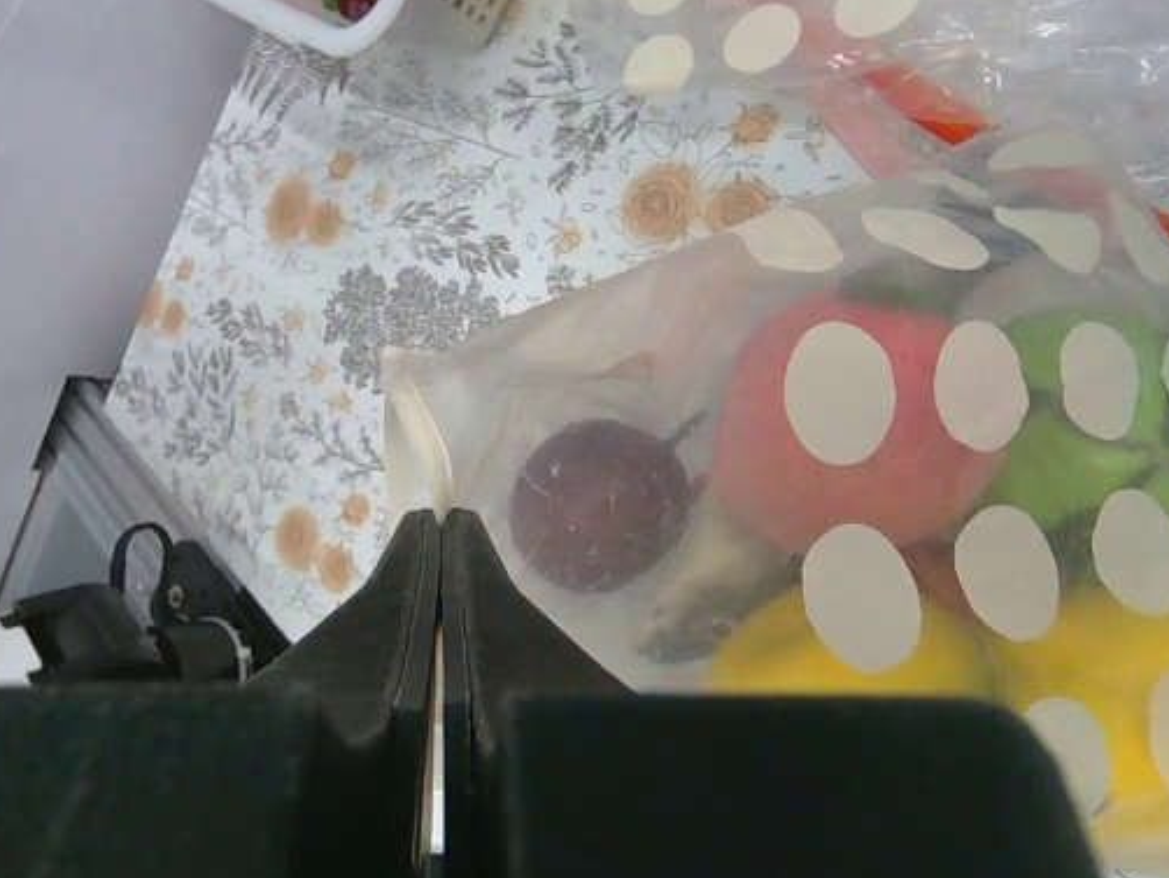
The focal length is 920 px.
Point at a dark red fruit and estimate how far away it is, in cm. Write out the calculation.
Pixel: (599, 501)
Edges: (541, 445), (658, 562)
Size in the image = √((658 - 541)² + (562 - 445)²) = 165 px
True size ≈ 3.4 cm
Depth = focal length · true size / size in the image = 920 · 3.4 / 165 = 19.0 cm
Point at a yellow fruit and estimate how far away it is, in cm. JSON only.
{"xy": [1107, 653], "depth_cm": 22.1}
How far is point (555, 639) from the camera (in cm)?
9.2
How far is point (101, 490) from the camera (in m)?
0.738
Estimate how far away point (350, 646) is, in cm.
8.9
